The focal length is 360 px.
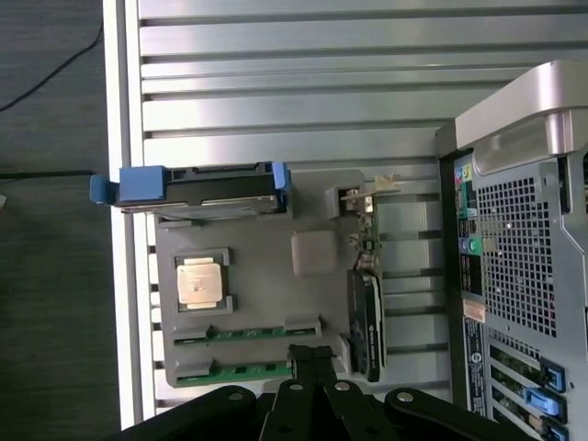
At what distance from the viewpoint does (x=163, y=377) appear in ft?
1.217

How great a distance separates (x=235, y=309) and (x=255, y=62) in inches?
10.16

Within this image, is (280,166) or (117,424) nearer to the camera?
(280,166)

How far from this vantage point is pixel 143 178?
0.217 m

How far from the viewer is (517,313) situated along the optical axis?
11.03 inches

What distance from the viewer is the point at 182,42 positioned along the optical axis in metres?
0.381

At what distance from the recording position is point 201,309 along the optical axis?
0.357 m

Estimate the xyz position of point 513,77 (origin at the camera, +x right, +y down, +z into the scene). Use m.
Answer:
(0.237, -0.159, 0.386)

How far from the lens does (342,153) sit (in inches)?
15.04

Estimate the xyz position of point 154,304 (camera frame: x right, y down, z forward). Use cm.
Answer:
(-14.4, 8.3, 37.4)

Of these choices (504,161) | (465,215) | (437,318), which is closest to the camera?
(504,161)

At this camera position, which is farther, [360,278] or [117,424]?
[117,424]

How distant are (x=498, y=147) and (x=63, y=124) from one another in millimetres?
1374

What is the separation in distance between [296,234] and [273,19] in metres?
0.231

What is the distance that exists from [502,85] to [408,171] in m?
0.139

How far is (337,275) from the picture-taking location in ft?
1.216

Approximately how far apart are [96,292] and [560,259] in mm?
1301

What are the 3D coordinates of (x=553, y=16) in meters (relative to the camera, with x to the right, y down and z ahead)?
(0.282, -0.225, 0.389)

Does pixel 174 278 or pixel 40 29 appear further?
pixel 40 29

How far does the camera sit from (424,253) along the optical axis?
0.381 meters

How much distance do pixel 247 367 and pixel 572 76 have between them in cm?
34.6

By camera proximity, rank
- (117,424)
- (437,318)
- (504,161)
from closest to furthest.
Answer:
(504,161)
(437,318)
(117,424)

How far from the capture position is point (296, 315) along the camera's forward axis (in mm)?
368
